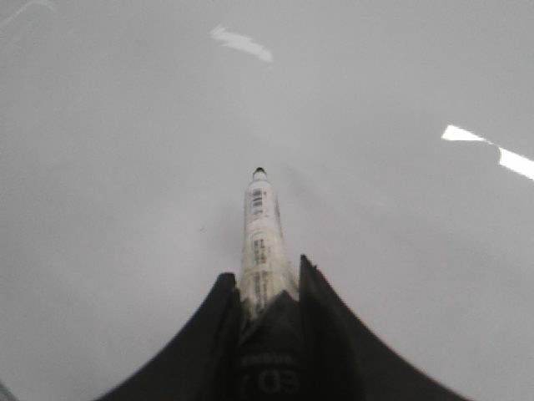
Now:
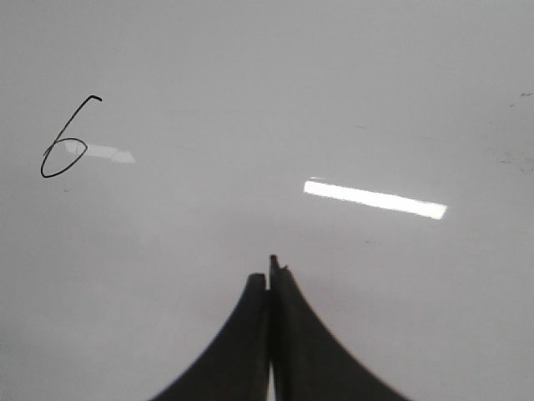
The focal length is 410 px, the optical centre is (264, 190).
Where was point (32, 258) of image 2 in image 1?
[145, 304]
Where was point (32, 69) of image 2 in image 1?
[189, 47]
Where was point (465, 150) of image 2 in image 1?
out of view
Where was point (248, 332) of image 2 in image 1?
on the gripper
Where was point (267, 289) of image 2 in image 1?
on the gripper
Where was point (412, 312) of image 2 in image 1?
out of view
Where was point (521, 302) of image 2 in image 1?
out of view
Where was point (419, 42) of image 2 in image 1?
out of view
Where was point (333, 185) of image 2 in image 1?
out of view
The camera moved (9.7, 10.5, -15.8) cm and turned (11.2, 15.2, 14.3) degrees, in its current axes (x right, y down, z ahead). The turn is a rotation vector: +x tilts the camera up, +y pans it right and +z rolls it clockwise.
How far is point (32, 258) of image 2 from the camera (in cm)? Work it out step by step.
Same point in image 1: (145, 304)
Lens distortion: small
Without the rotation = (145, 304) rotated by (-11.2, -15.2, -14.3) degrees = (49, 465)
Disparity in y = 465 - 258 = 207 px
Pixels from centre = 465 - 190 = 275 px
Depth = (focal length * move down - pixels from centre * move ahead) / disparity = (410 * 10.5 - 275 * (-15.8)) / 207 = (4305 - (-4345)) / 207 = 8650 / 207 = 41.8 cm
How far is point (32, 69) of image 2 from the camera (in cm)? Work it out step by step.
Same point in image 1: (189, 47)
Lens distortion: small
Without the rotation = (189, 47) rotated by (-11.2, -15.2, -14.3) degrees = (49, 160)
Disparity in y = 160 - 69 = 91 px
Pixels from centre = 160 - 190 = -30 px
Depth = (focal length * move down - pixels from centre * move ahead) / disparity = (410 * 10.5 - (-30) * (-15.8)) / 91 = (4305 - 474) / 91 = 3831 / 91 = 42.1 cm
